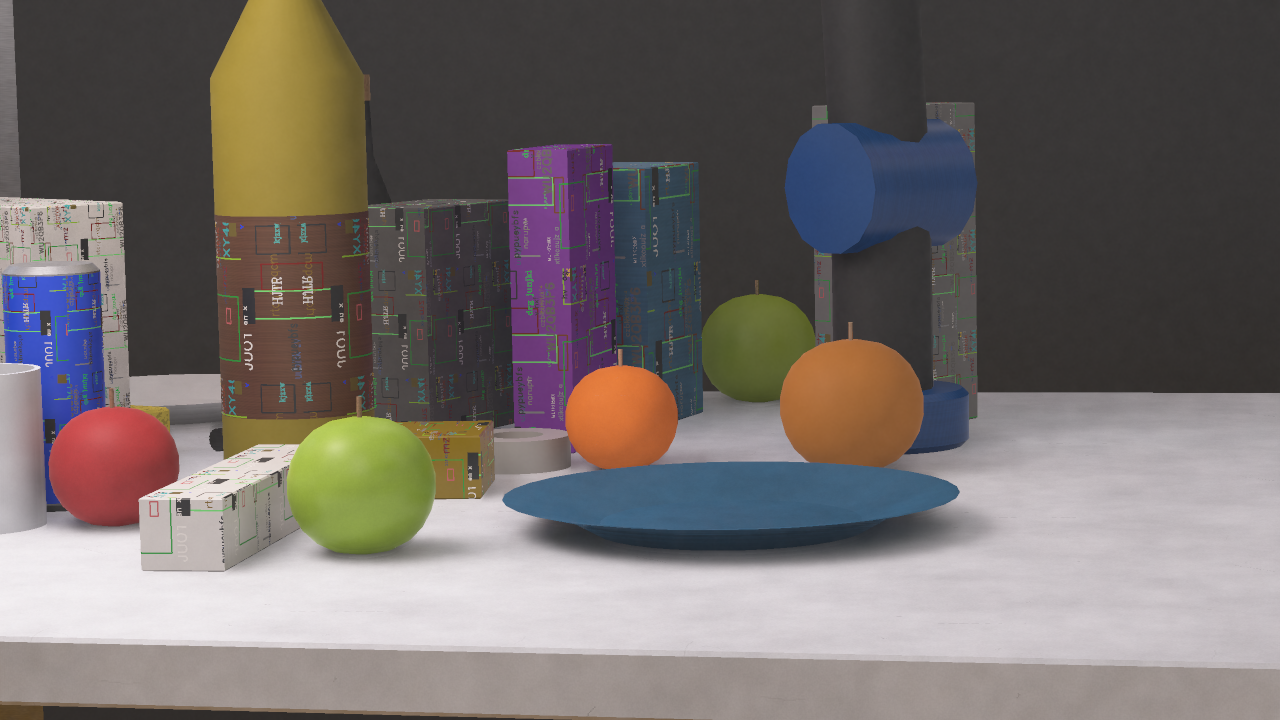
> How far into the scene is the box @ <441, 310>, counting from the camera?
1.90 m
> Tell me the distance from the viewpoint to the plate @ <731, 502>.
1.59 m
> The surface at <511, 432> — depth?
1.79 m
> Which is nearer to the camera, would you say: the surface at <1269, 652> or the surface at <63, 474>?
the surface at <1269, 652>
> Please tell me the depth of the surface at <792, 155> as seen from the camera.
1.82 m
